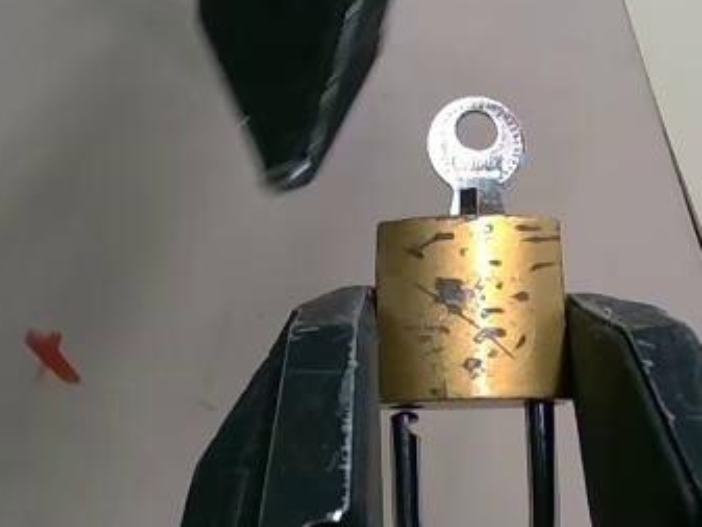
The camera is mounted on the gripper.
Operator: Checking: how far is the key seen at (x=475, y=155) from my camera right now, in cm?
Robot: It's about 11.2 centimeters away.
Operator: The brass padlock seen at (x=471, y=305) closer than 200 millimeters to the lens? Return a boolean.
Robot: True
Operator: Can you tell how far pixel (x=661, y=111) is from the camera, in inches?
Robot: Somewhere near 12.7 inches.
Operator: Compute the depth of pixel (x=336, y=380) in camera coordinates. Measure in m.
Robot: It's roughly 0.082 meters from the lens.
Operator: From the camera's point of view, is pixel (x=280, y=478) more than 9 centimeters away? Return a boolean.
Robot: False
